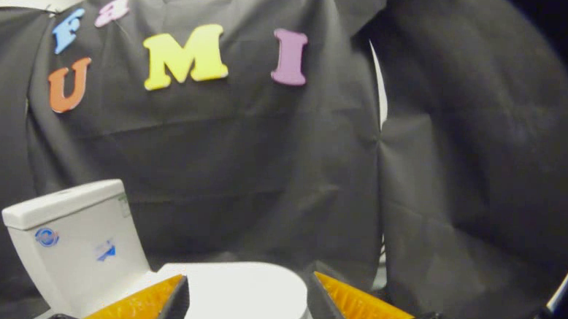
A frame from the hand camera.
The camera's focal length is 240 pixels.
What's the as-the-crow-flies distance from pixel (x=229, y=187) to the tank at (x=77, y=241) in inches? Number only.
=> 29.1
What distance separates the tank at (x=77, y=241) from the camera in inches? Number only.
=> 12.7
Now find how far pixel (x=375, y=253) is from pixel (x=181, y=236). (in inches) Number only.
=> 37.5
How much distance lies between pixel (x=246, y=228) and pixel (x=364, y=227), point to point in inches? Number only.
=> 21.9
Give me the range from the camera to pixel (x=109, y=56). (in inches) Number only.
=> 32.5
